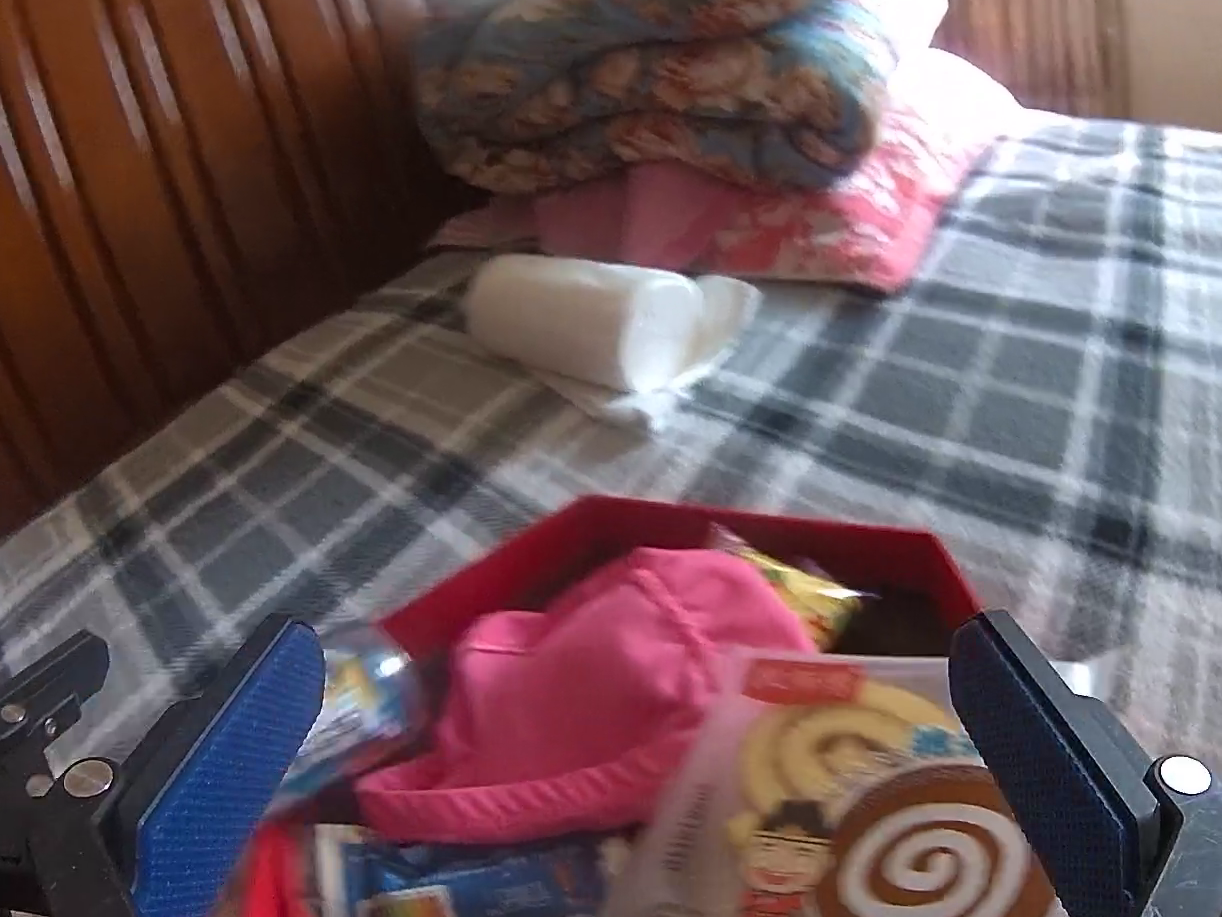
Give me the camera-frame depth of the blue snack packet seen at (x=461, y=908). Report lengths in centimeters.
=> 18.1
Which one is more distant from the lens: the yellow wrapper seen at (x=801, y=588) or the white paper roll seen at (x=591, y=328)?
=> white paper roll
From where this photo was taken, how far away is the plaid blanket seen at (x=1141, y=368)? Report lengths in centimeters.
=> 36.4
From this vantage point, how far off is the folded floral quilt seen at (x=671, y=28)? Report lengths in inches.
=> 19.4
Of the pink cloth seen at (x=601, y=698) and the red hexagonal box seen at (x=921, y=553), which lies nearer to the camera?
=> pink cloth
